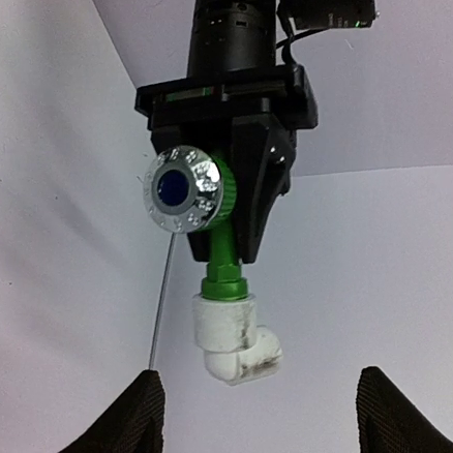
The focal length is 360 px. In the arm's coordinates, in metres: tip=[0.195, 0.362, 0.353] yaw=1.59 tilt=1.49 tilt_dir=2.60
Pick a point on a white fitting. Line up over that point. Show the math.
White fitting: pixel (242, 350)
Where the gripper would land: left of the picture
Gap right in the picture ~ 0.095 m
Gap up in the picture ~ 0.023 m
Picture right, in the arm's axes = (cos(yaw), sin(yaw)) = (cos(1.59), sin(1.59)) = (-0.019, 1.000)
Picture up, in the arm's axes = (-sin(yaw), cos(yaw)) = (-1.000, -0.019)
Move = gap right * picture right + gap up * picture up = 0.095 * (-0.019, 1.000) + 0.023 * (-1.000, -0.019) = (-0.025, 0.095) m
Target = tip + move = (0.195, 0.362) + (-0.025, 0.095) = (0.170, 0.457) m
Length of the move = sqrt((-0.025)**2 + 0.095**2) = 0.098 m
Lined up before moving (within 0.02 m)? 0.098 >= 0.02, so no
